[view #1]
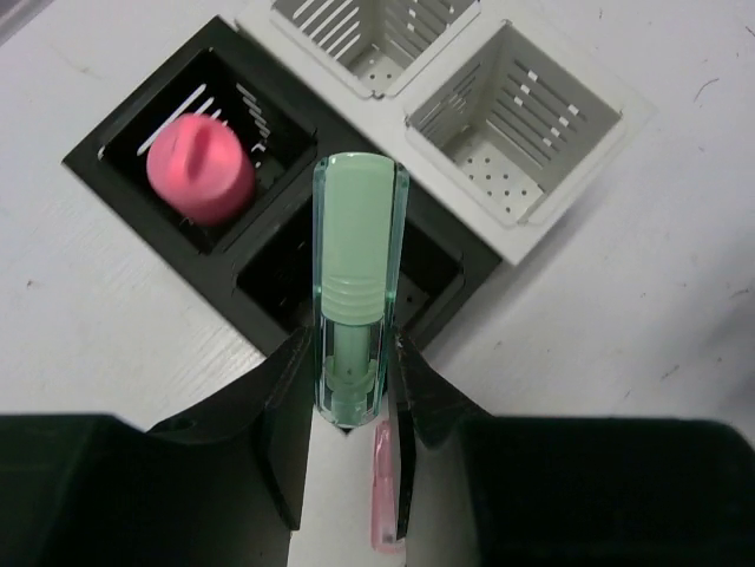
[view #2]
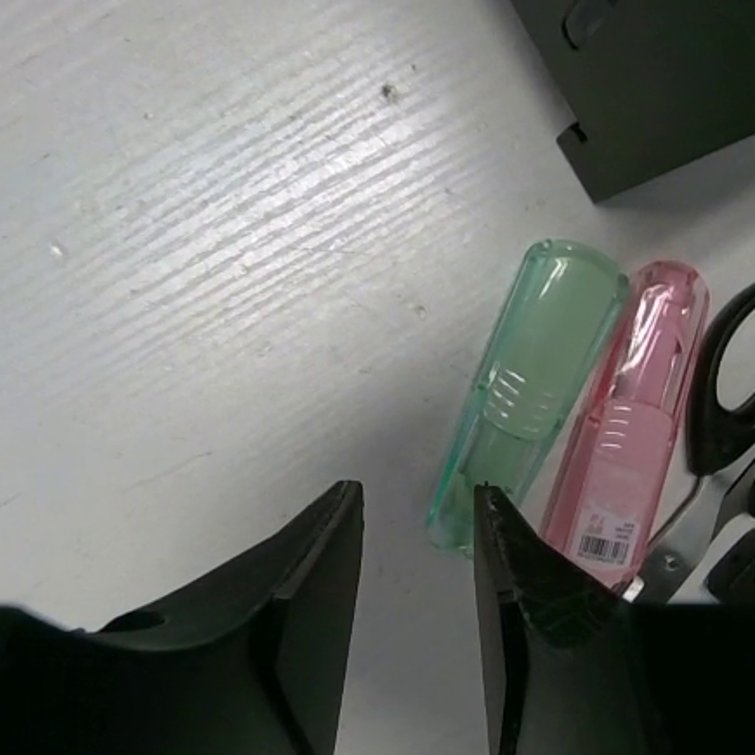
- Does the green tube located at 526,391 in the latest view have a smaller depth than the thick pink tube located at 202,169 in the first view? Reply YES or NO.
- YES
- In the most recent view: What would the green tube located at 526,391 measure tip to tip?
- 8.7 cm
